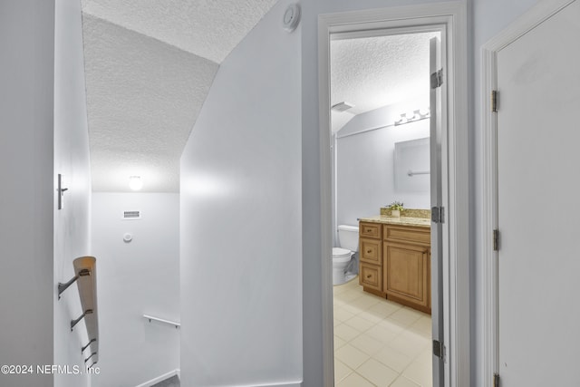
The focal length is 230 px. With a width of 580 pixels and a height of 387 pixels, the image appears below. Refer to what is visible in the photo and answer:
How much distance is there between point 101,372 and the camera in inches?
124

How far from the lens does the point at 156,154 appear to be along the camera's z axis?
8.70 ft

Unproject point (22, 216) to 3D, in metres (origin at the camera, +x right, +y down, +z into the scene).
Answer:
(-0.81, 0.07, 0.70)

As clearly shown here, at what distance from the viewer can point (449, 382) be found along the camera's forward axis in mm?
1207

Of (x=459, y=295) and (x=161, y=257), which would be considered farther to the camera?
(x=161, y=257)

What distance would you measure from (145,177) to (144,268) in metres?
1.38

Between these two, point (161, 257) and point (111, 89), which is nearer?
point (111, 89)

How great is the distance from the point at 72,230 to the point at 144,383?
3.47 meters

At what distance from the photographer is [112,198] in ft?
10.6

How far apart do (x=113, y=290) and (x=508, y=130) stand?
436 cm

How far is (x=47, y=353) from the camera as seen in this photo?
0.71 m

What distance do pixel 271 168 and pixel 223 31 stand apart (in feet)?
3.22

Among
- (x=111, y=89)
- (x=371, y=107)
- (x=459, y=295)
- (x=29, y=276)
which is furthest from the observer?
(x=371, y=107)

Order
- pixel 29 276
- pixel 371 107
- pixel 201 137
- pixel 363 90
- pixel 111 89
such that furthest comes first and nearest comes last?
pixel 371 107 → pixel 363 90 → pixel 201 137 → pixel 111 89 → pixel 29 276

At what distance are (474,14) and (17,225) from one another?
2038mm

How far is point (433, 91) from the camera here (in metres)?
1.33

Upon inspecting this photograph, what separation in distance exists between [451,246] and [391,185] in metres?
2.31

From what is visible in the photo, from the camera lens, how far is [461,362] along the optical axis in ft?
3.83

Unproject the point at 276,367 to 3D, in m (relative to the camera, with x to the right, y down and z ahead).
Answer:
(-0.08, 1.04, 1.39)

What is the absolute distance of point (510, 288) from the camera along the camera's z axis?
1008 millimetres

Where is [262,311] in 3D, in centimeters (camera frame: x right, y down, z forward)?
(-18, 77, 152)

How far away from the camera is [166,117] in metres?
2.21

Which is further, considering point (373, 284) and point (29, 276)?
point (373, 284)
